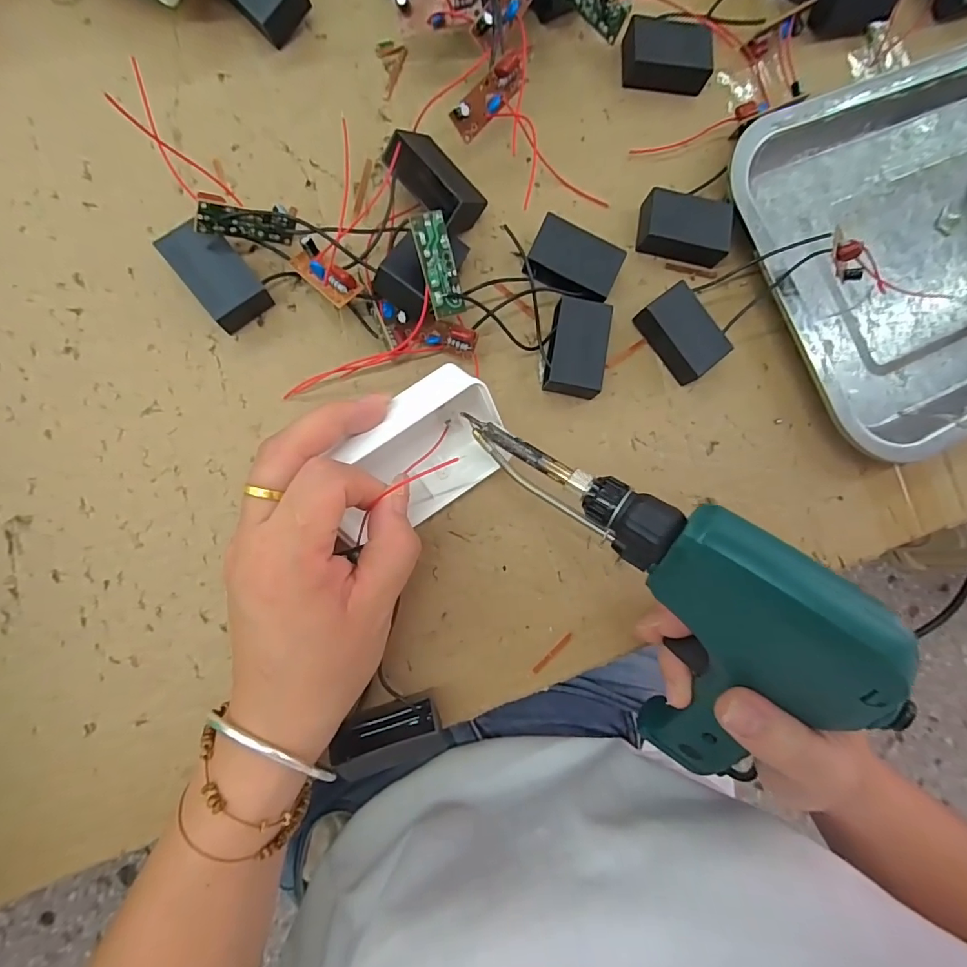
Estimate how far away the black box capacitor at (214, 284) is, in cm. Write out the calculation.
Edges: (177, 226), (253, 320)
Actual span ≈ 5.9 cm
Span in the image = √((253 − 177)² + (320 − 226)²) = 121 px
Focal length ≈ 480 px
Distance = focal length × actual span / span in the image = 480 × 5.9 / 121 = 23.4 cm
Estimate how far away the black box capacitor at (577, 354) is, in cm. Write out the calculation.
Edges: (585, 299), (568, 395)
Actual span ≈ 5.3 cm
Span in the image = √((585 − 568)² + (395 − 299)²) = 97 px
Distance = focal length × actual span / span in the image = 480 × 5.3 / 97 = 26.2 cm
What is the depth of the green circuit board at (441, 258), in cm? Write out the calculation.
Edges: (424, 212), (453, 316)
Actual span ≈ 4.9 cm
Span in the image = √((453 − 424)² + (316 − 212)²) = 108 px
Distance = focal length × actual span / span in the image = 480 × 4.9 / 108 = 21.8 cm
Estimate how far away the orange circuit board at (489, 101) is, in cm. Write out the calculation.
Edges: (522, 57), (457, 130)
Actual span ≈ 4.9 cm
Span in the image = √((522 − 457)² + (130 − 57)²) = 98 px
Distance = focal length × actual span / span in the image = 480 × 4.9 / 98 = 24.0 cm
